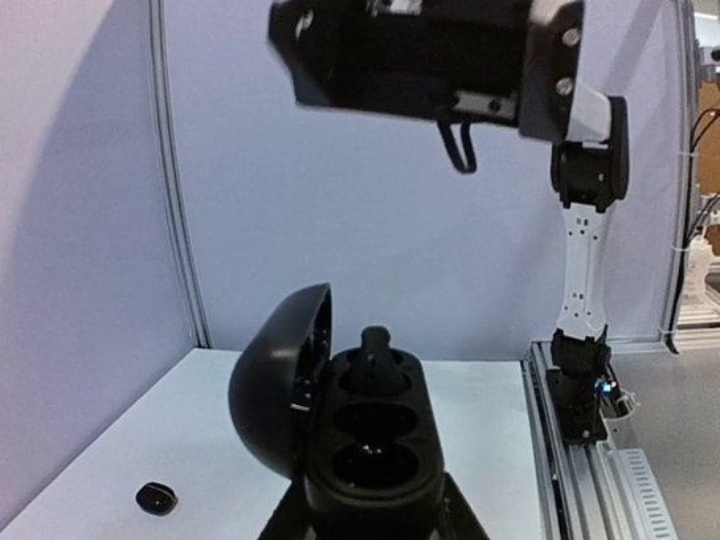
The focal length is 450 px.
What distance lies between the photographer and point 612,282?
779 millimetres

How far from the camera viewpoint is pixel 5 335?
505 millimetres

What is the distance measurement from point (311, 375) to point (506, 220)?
0.756 metres

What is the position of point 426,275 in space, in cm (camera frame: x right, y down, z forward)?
(12.7, 1.1, 85.1)

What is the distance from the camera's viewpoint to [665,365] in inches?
27.68

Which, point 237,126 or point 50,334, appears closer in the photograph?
point 50,334

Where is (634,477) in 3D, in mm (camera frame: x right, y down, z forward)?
(361, 277, 478)

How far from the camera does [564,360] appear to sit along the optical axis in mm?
596

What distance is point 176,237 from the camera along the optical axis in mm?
933

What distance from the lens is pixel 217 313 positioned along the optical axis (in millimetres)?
993

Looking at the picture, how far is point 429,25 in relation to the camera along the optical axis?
0.180 metres

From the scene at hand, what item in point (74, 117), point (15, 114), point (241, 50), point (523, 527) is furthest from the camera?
point (241, 50)

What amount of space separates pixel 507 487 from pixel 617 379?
331 mm

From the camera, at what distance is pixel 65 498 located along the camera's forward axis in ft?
1.675

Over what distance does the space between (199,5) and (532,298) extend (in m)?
0.890

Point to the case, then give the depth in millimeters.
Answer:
(368, 477), 76 millimeters

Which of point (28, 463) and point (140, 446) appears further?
point (140, 446)

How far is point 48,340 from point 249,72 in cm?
60.3
